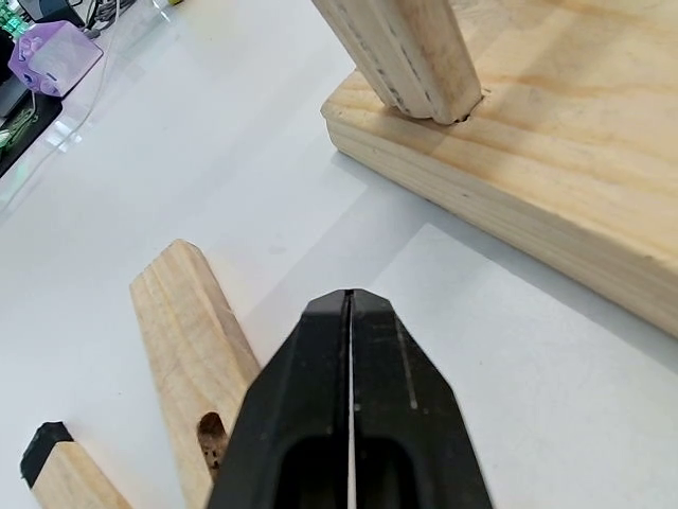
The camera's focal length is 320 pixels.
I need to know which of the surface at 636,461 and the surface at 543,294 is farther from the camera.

The surface at 543,294.

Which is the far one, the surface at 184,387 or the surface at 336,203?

The surface at 336,203.

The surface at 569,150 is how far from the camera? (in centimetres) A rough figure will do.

10 centimeters.

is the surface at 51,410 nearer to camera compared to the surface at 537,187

No.

